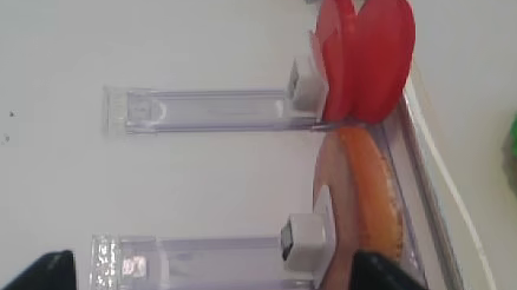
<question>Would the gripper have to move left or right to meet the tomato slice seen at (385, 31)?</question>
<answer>right</answer>
